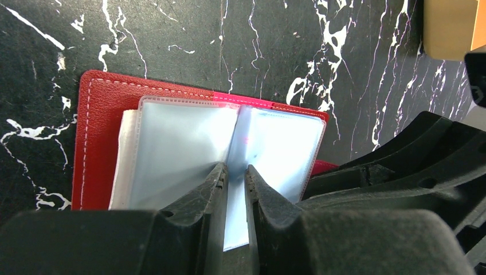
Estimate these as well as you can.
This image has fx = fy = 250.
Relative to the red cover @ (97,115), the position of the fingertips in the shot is lower.
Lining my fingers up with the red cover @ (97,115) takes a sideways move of 0.06 meters left.
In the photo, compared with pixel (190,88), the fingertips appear lower.
